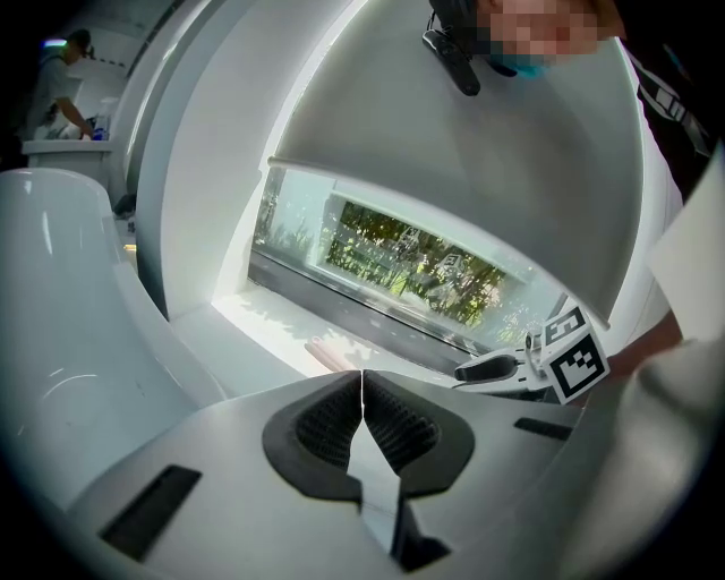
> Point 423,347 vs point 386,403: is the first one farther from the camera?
yes
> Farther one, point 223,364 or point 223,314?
It would be point 223,314.
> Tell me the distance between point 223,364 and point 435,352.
My estimate is 44.0cm.
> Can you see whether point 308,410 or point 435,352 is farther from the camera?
Point 435,352 is further away.
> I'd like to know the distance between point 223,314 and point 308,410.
Roughly 37.1cm in a straight line.
